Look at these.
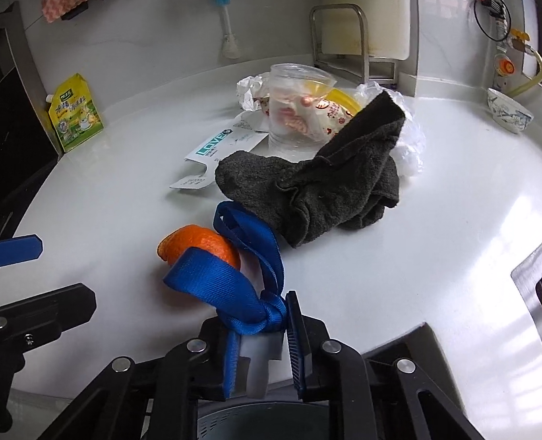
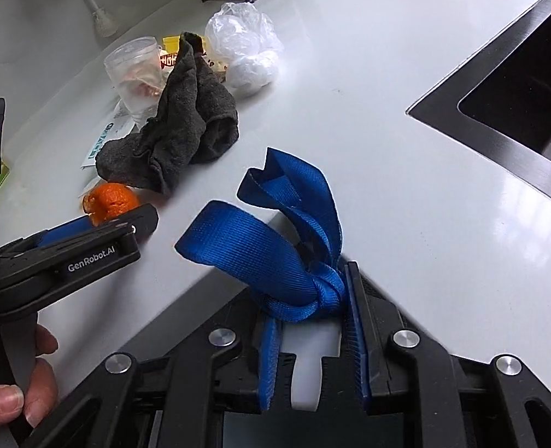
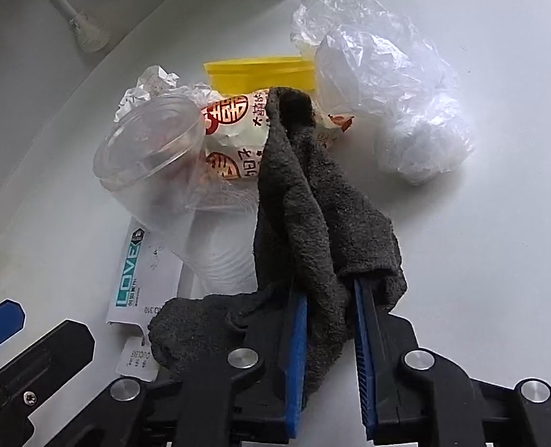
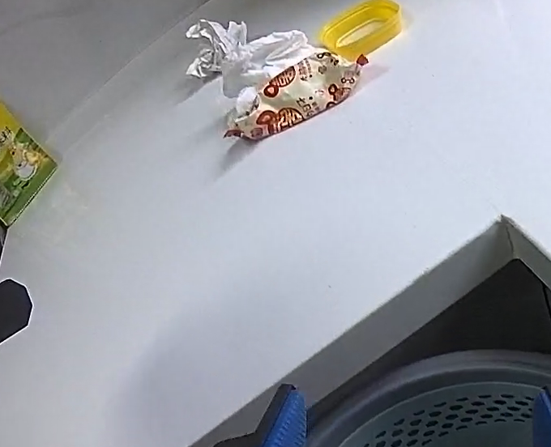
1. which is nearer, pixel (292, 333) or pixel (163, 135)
pixel (292, 333)
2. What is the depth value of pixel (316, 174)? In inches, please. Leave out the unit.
12.9
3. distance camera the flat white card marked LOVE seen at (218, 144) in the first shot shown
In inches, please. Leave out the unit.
8.8
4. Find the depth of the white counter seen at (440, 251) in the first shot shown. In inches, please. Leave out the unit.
5.5
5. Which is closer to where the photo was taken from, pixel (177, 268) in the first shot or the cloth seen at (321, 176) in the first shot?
pixel (177, 268) in the first shot
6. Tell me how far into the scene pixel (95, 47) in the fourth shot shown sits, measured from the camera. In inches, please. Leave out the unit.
26.4
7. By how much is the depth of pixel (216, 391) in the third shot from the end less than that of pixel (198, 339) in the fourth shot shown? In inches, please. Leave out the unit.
8.9
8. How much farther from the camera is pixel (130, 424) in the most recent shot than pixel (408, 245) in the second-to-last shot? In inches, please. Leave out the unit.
5.2
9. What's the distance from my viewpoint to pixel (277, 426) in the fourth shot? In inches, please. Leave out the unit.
4.0
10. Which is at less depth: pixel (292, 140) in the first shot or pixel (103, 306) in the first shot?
pixel (103, 306) in the first shot
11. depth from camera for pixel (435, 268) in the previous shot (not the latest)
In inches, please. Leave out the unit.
5.6
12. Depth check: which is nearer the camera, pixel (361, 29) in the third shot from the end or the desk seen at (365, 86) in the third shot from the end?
desk seen at (365, 86) in the third shot from the end
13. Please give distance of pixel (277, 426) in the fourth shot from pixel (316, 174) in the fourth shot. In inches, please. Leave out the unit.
9.4
